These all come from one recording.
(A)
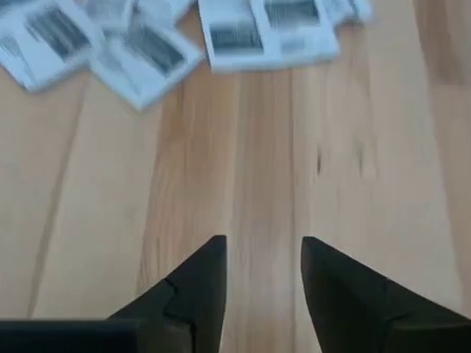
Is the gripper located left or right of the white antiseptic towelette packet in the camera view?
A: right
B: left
A
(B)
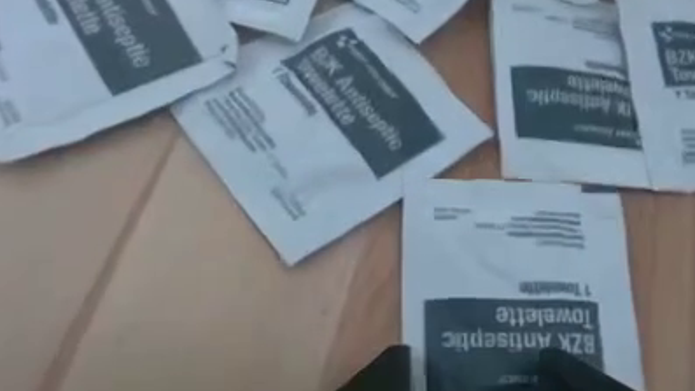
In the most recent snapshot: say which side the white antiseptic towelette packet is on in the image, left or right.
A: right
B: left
A
